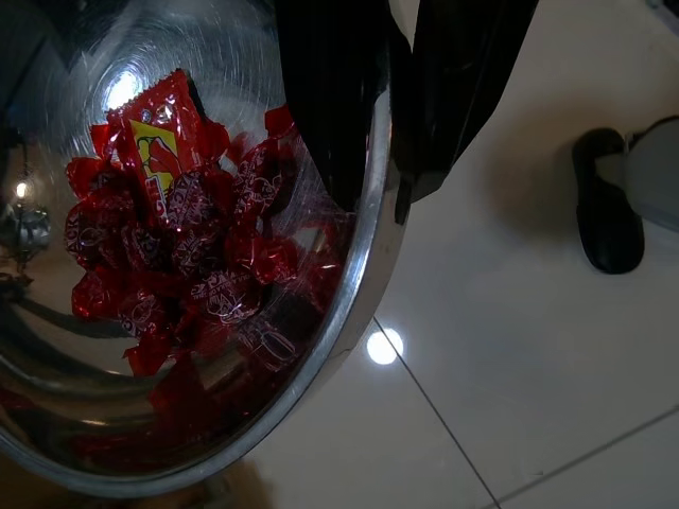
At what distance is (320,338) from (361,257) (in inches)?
0.69

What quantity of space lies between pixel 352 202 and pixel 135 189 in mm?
104

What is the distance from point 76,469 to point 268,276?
71mm

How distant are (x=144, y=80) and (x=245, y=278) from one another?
0.084 m

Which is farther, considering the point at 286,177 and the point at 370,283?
the point at 286,177

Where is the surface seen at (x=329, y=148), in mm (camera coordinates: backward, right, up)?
(-71, -2, 17)

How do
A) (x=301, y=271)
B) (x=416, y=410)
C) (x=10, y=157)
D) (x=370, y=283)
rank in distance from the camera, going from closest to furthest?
(x=370, y=283)
(x=301, y=271)
(x=10, y=157)
(x=416, y=410)

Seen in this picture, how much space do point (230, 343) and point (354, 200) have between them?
77mm

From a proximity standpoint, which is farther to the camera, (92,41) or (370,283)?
(92,41)

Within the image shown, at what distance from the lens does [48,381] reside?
15.2 cm

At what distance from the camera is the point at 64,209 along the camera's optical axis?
0.170m

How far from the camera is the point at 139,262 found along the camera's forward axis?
5.75 inches

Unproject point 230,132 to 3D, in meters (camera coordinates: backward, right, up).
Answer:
(-0.144, -0.037, 0.039)

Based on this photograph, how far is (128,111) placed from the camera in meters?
0.154

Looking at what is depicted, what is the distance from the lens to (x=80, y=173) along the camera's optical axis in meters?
0.161

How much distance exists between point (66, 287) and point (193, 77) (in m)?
0.096

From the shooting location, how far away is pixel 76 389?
0.494ft

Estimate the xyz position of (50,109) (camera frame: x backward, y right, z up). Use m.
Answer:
(-0.167, -0.114, 0.055)

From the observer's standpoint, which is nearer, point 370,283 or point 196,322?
point 370,283

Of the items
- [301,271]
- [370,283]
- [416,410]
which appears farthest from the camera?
[416,410]

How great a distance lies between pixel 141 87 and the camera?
153 mm

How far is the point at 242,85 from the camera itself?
140 millimetres

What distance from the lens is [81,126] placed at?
16.5 centimetres
